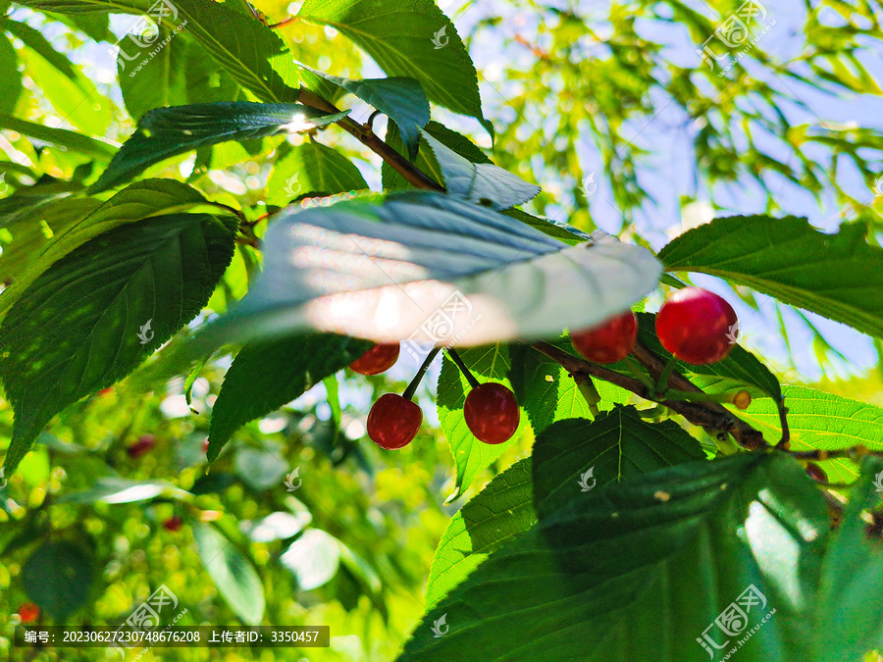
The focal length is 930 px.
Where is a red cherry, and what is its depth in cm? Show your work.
Location: (697, 326)
Edge pixels: (659, 311), (735, 340)
Apparent span = sqrt((735 - 659)^2 + (340 - 311)^2) = 81 px
Physical span ≈ 1.5 cm
Distance = focal length * physical span / apparent span = 930 * 1.5 / 81 = 17.2 cm
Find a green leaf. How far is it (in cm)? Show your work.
Location: (431, 275)
Edge pixels: (262, 275), (658, 275)
Apparent span = 658 - 262 = 396 px
Physical span ≈ 5.1 cm
Distance = focal length * physical span / apparent span = 930 * 5.1 / 396 = 12.0 cm
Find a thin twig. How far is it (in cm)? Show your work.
Location: (372, 142)
Edge pixels: (301, 89), (442, 189)
Apparent span = sqrt((442 - 301)^2 + (189 - 89)^2) = 173 px
Physical span ≈ 3.8 cm
Distance = focal length * physical span / apparent span = 930 * 3.8 / 173 = 20.4 cm
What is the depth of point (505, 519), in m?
0.197
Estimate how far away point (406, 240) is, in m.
0.126
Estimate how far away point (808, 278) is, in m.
0.162
